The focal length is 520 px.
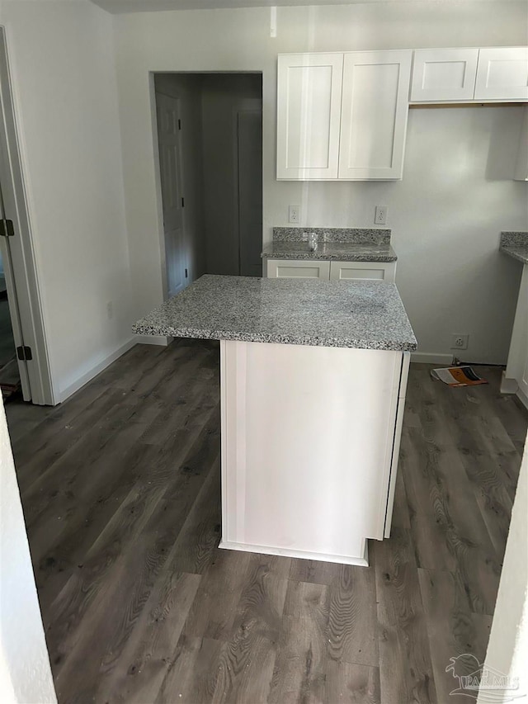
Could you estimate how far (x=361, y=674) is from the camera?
150cm

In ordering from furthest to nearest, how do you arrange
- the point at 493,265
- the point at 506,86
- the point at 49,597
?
the point at 493,265 > the point at 506,86 > the point at 49,597

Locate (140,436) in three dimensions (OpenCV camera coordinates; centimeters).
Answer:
(-68, 46, 283)

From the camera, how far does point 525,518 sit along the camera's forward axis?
75cm

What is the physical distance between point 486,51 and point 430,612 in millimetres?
3068

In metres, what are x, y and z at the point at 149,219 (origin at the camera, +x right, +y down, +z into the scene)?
(-0.90, -1.05, 4.06)

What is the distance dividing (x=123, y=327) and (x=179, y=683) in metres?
3.03

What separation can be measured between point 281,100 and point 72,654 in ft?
10.4

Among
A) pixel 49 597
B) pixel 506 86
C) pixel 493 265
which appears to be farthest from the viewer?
pixel 493 265

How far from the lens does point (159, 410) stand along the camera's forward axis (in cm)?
314

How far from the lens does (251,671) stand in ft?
4.97

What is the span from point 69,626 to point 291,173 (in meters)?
2.88

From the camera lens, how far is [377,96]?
323cm

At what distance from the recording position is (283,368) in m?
1.77

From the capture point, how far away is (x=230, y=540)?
2016mm

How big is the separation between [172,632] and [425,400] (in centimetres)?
221

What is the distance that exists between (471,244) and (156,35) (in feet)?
8.81

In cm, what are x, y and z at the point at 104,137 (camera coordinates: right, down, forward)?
(-114, -153, 367)

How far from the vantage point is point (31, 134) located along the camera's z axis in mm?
2844

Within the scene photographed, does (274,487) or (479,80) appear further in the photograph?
(479,80)

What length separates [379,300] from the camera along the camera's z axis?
2.11 meters

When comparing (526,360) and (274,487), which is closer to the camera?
(274,487)
